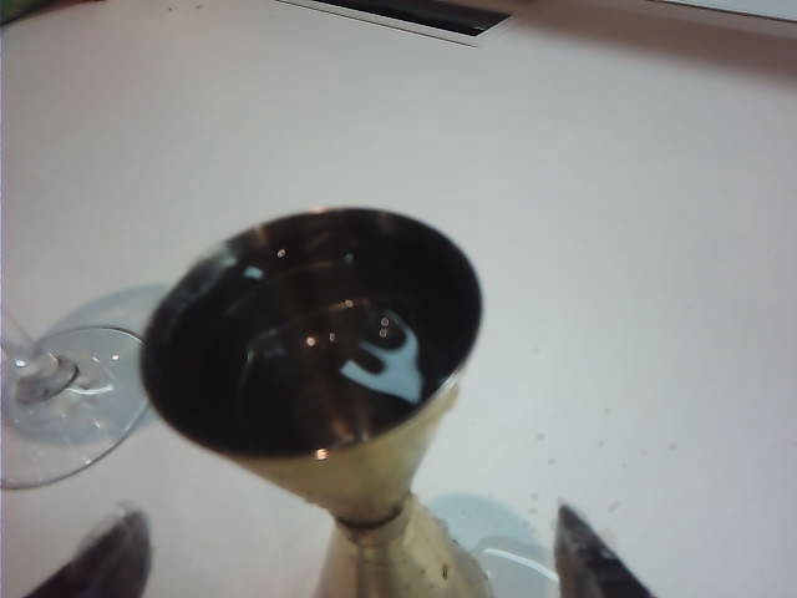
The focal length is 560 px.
The left/right displacement of the jigger relative to the tool tip is 0.007 metres left.
Viewed through the wrist-mounted camera, the jigger is displaced vertically from the gripper's boresight by 0.027 metres up.
In this image, the depth of the jigger is roughly 0.090 metres.
